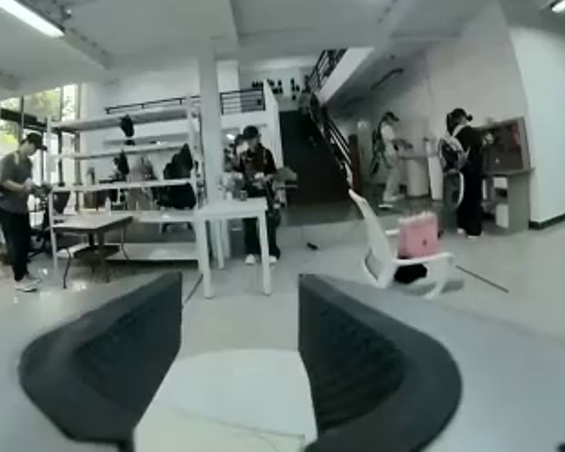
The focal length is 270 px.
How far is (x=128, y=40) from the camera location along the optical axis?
256.6cm

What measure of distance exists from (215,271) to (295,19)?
316.7cm

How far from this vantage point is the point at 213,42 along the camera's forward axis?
2.95 m

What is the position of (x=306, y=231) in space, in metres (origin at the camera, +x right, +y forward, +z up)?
(0.307, 3.684, -0.074)

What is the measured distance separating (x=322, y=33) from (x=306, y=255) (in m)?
2.86

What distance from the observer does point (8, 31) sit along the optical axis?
1606mm

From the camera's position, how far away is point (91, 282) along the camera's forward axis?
103.00 inches

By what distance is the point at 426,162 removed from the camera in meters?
4.62

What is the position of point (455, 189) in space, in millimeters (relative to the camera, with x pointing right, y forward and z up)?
(2072, 3113, 329)

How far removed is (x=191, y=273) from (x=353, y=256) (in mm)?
1762

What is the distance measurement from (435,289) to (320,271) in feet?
5.20

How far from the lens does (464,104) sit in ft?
11.58

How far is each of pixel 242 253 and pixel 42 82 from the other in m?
4.07

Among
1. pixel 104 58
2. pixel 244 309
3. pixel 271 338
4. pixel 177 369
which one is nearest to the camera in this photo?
pixel 177 369

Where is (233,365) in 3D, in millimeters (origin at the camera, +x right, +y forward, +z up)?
(-97, 594, -307)

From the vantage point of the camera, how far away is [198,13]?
2311 millimetres

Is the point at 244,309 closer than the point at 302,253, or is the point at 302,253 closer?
the point at 244,309

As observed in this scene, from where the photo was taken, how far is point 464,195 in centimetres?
312.6

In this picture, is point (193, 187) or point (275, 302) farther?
point (193, 187)

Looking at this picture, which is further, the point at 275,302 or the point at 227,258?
the point at 227,258

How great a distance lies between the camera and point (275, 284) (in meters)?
2.67

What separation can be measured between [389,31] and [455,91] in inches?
59.68

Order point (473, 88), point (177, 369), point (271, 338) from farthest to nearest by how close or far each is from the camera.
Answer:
point (473, 88), point (271, 338), point (177, 369)
